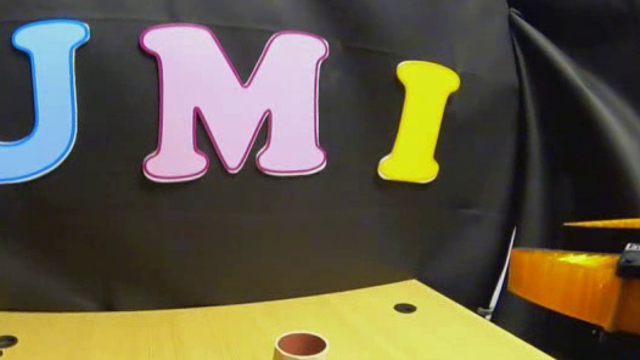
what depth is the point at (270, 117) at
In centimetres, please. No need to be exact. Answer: 72 centimetres
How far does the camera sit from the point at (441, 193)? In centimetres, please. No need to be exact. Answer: 97 centimetres
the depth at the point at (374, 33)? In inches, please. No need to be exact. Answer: 31 inches
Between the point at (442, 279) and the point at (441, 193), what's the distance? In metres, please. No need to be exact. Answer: 0.28 metres
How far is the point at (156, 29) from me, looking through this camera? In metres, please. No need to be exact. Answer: 0.59 metres
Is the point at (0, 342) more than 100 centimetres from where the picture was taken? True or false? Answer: False
